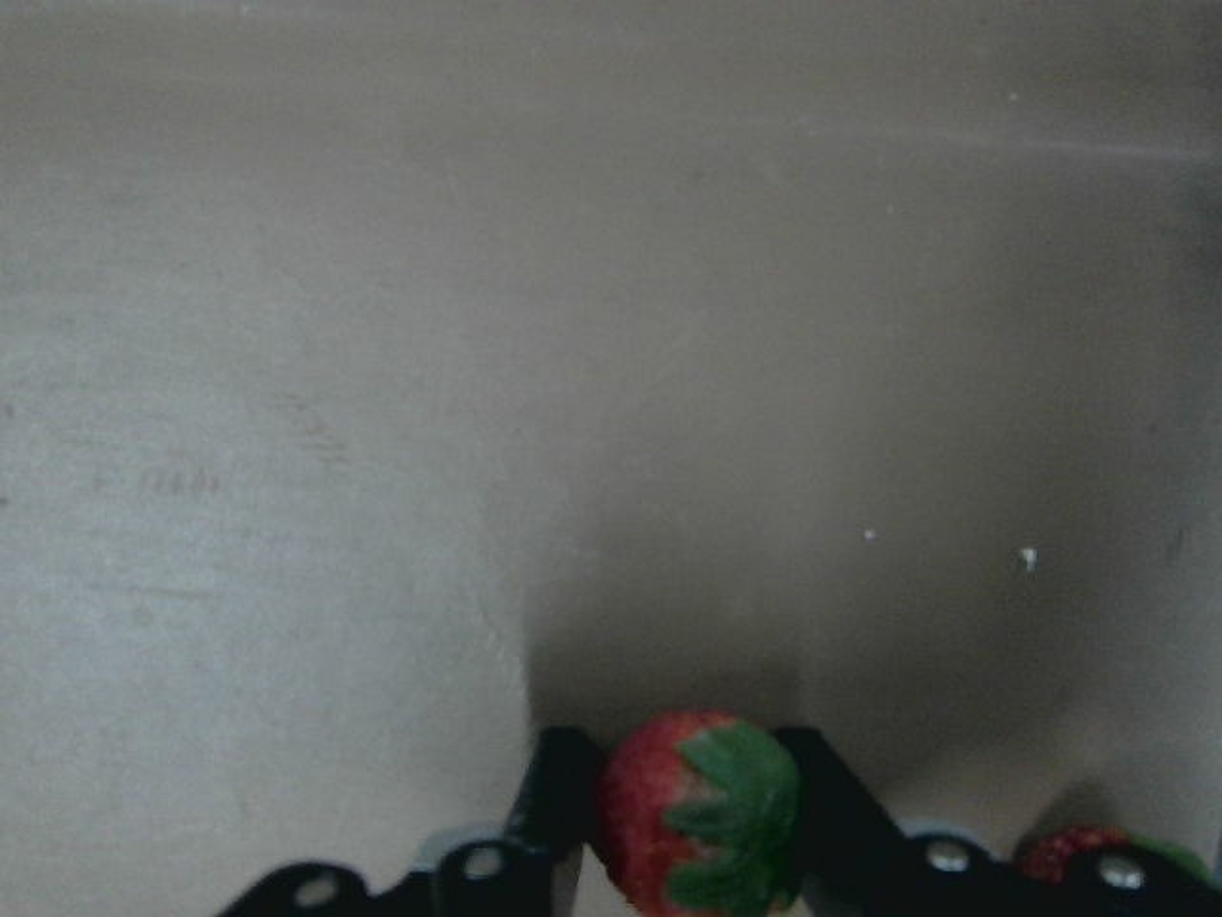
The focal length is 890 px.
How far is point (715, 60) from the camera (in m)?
0.133
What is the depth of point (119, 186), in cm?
13.5
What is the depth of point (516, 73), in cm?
13.3
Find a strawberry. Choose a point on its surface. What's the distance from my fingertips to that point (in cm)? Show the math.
Where the fingertips would meet: pixel (681, 780), depth ≈ 16.0 cm
Strawberry: pixel (697, 791), depth ≈ 13.0 cm
Ahead = object depth - fingertip depth = 13.0 - 16.0 = -3.0 cm
Right of the fingertips ≈ 0.0 cm
Down from the fingertips ≈ -0.9 cm
Straight-line distance = √(ahead² + right² + down²) = √((-3.0)² + 0.0² + (-0.9)²) = 3.1 cm
